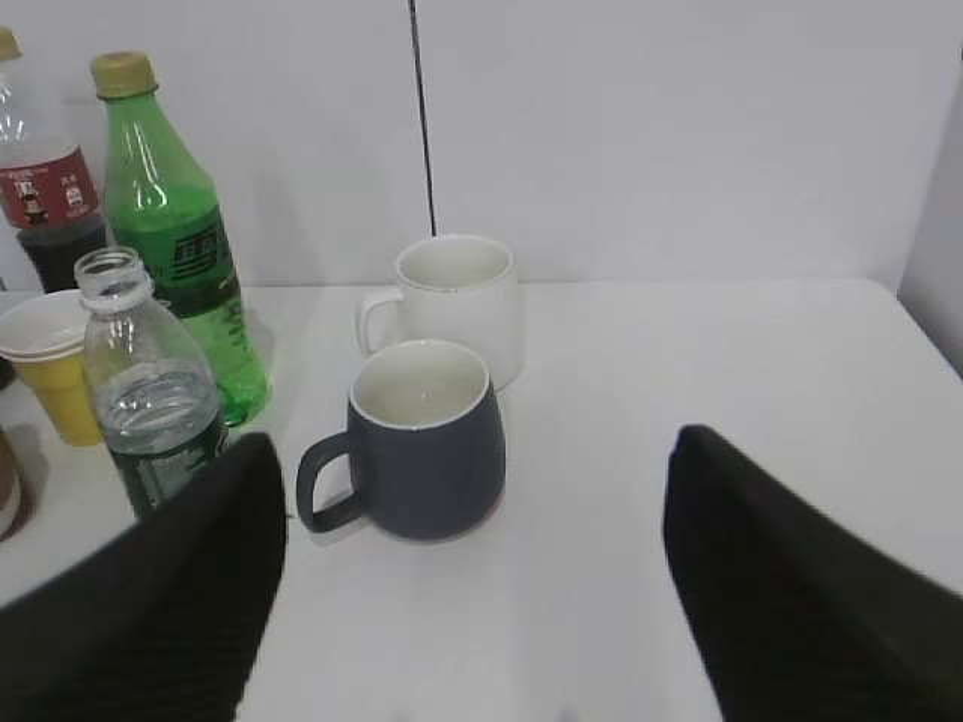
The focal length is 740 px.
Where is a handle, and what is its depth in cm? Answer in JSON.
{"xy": [342, 512], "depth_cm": 40.3}
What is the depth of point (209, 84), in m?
0.56
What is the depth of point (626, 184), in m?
0.59
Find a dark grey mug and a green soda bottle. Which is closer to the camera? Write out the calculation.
Dark grey mug: at (423, 442), depth ≈ 36.8 cm
Green soda bottle: at (161, 199), depth ≈ 41.3 cm
Compare the depths: 36.8 < 41.3
Closer: dark grey mug
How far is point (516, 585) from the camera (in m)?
0.38
